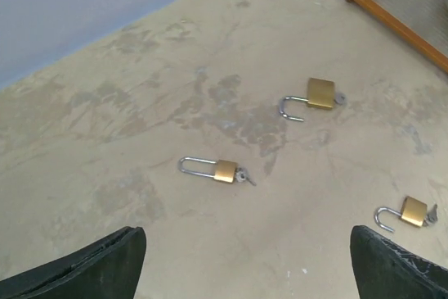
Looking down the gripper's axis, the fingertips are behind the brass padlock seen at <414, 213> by 8 inches.
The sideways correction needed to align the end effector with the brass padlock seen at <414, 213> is 9 inches right.
